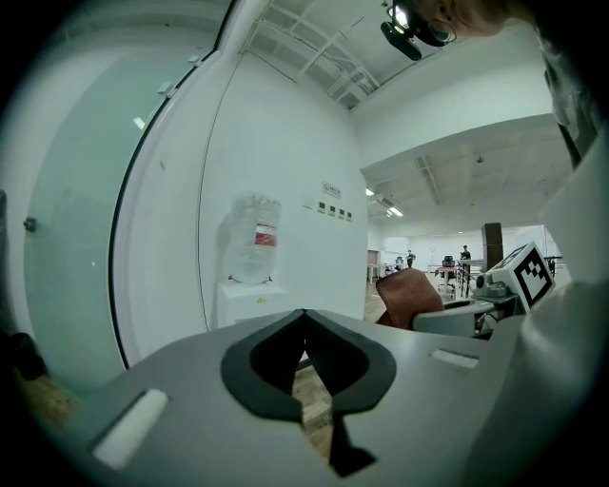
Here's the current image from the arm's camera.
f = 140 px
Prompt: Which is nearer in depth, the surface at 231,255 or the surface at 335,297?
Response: The surface at 231,255 is nearer.

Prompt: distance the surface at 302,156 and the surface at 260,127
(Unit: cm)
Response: ~39.2 centimetres

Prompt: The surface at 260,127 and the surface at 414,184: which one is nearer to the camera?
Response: That's the surface at 260,127.

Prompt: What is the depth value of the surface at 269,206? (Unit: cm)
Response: Around 65.3 centimetres.

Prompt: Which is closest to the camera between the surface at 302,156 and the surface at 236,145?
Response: The surface at 236,145 is nearer the lens.

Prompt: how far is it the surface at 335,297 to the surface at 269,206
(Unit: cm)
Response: About 99.8 centimetres.

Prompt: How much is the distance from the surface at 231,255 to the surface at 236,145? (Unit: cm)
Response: Just about 71.0 centimetres.

